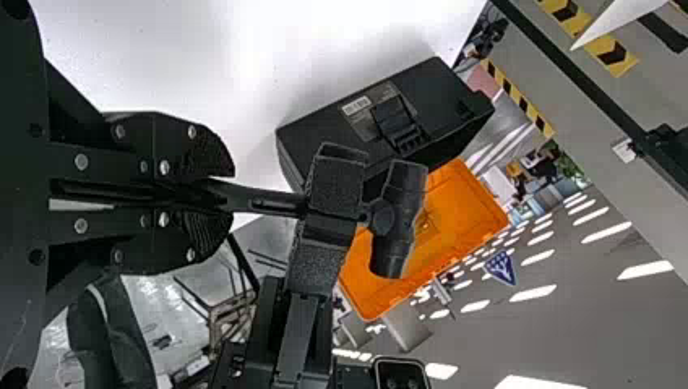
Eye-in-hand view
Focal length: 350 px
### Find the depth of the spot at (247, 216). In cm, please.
77.4

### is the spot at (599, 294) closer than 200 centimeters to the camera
no

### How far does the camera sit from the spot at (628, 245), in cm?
536.0

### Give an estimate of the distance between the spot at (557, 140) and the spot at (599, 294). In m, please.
3.564

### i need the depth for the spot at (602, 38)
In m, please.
1.991

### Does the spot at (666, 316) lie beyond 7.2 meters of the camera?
no

